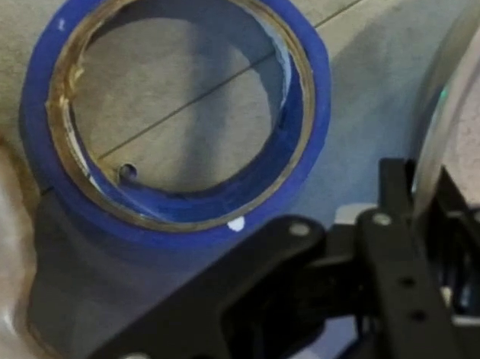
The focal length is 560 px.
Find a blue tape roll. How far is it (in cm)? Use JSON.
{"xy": [139, 211], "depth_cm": 18.6}
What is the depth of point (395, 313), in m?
0.089
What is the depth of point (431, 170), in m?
0.141
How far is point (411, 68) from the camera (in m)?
0.226
